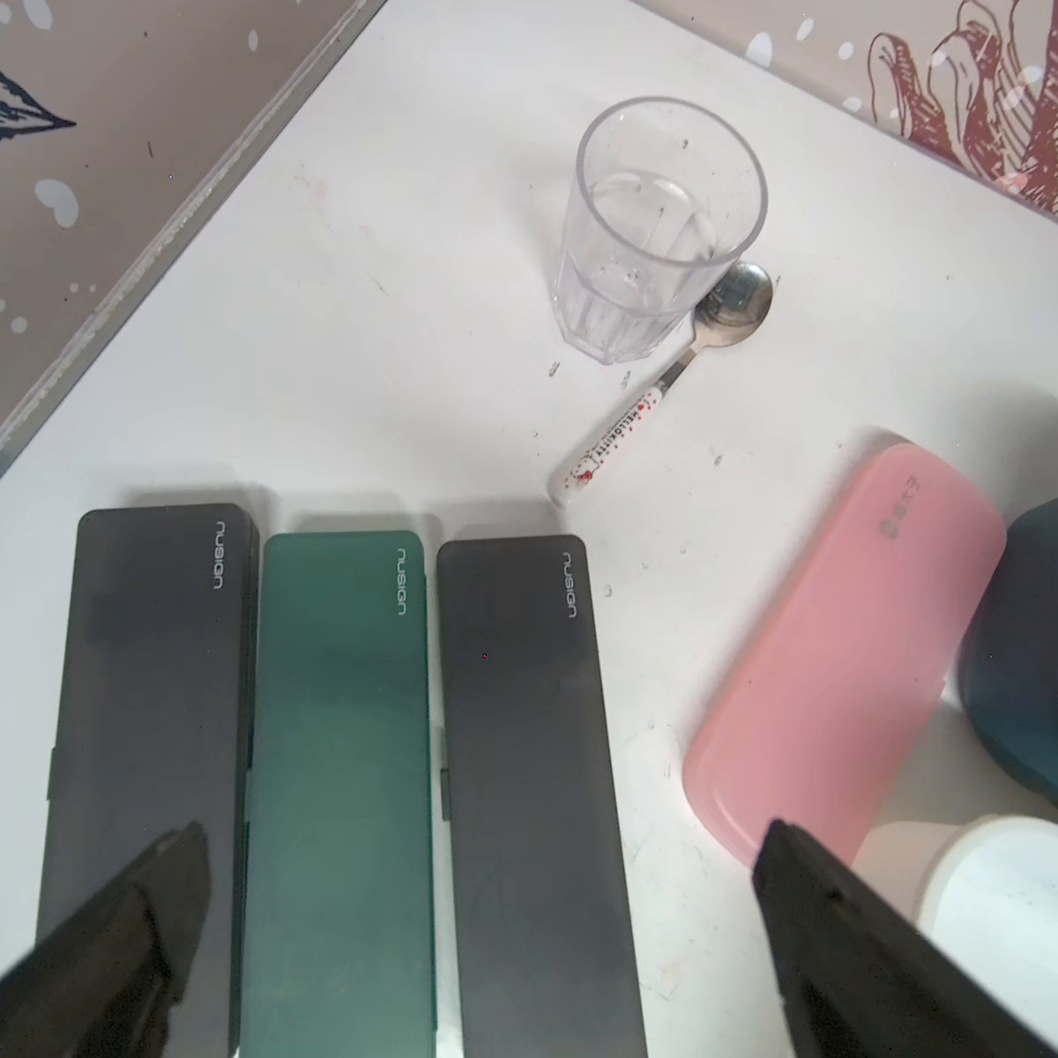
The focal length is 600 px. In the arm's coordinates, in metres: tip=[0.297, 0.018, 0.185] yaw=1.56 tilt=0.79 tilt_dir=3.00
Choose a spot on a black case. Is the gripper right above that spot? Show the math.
Black case: pixel (550, 994)
Spot straight below the gripper: (435, 776)
Offset right in the picture ≈ 0.045 m
Offset up in the picture ≈ -0.071 m
Picture right, in the arm's axes = (cos(yaw), sin(yaw)) = (cos(1.56), sin(1.56)) = (0.011, 1.000)
Picture up, in the arm's axes = (-sin(yaw), cos(yaw)) = (-1.000, 0.011)
Move = offset right · picture right + offset up · picture up = 0.045 · (0.011, 1.000) + (-0.071) · (-1.000, 0.011) = (0.071, 0.044) m
Goal = tip + move = (0.297, 0.018) + (0.071, 0.044) = (0.368, 0.062) m
Distance to move = √(0.071² + 0.044²) = 0.084 m
Lined up (within 0.02 m)? 0.084 ≥ 0.02, so no
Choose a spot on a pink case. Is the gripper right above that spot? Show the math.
Pink case: pixel (821, 714)
Spot straight below the gripper: (435, 776)
Offset right in the picture ≈ 0.176 m
Offset up in the picture ≈ 0.023 m
Picture right, in the arm's axes = (cos(yaw), sin(yaw)) = (cos(1.56), sin(1.56)) = (0.011, 1.000)
Picture up, in the arm's axes = (-sin(yaw), cos(yaw)) = (-1.000, 0.011)
Move = offset right · picture right + offset up · picture up = 0.176 · (0.011, 1.000) + 0.023 · (-1.000, 0.011) = (-0.021, 0.176) m
Goal = tip + move = (0.297, 0.018) + (-0.021, 0.176) = (0.276, 0.194) m
Distance to move = √((-0.021)² + 0.176²) = 0.177 m
Lined up (within 0.02 m)? 0.177 ≥ 0.02, so no
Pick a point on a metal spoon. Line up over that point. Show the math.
Metal spoon: pixel (733, 310)
Spot straight below the gripper: (435, 776)
Offset right in the picture ≈ 0.156 m
Offset up in the picture ≈ 0.218 m
Picture right, in the arm's axes = (cos(yaw), sin(yaw)) = (cos(1.56), sin(1.56)) = (0.011, 1.000)
Picture up, in the arm's axes = (-sin(yaw), cos(yaw)) = (-1.000, 0.011)
Move = offset right · picture right + offset up · picture up = 0.156 · (0.011, 1.000) + 0.218 · (-1.000, 0.011) = (-0.216, 0.158) m
Goal = tip + move = (0.297, 0.018) + (-0.216, 0.158) = (0.081, 0.176) m
Distance to move = √((-0.216)² + 0.158²) = 0.268 m
Already lined up (within 0.02 m)? 0.268 ≥ 0.02, so no
